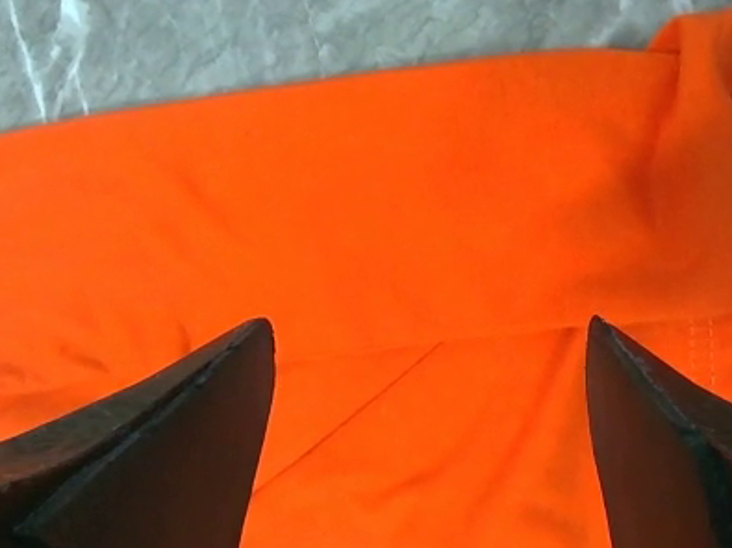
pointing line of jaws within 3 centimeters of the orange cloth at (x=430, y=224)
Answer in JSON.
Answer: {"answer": false}
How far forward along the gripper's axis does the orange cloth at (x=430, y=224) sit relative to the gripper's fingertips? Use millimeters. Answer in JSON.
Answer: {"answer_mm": 79}
